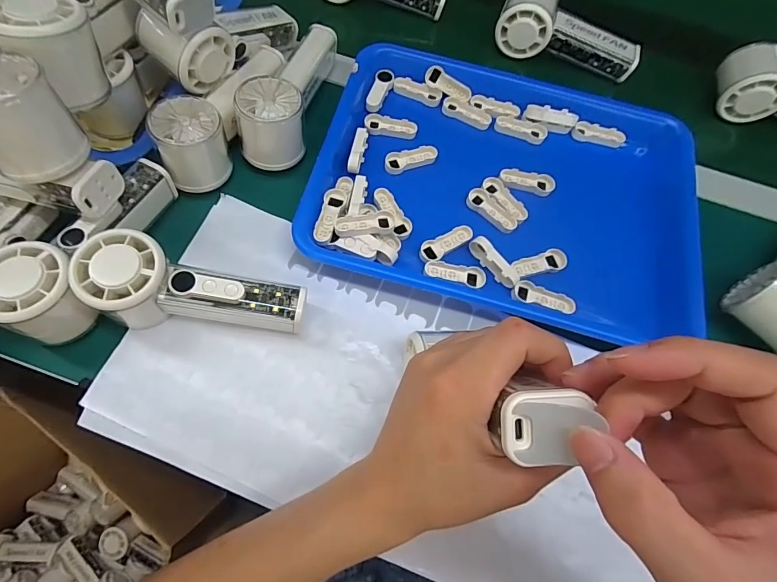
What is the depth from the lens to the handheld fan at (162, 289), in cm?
29.6
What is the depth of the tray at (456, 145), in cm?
37.2
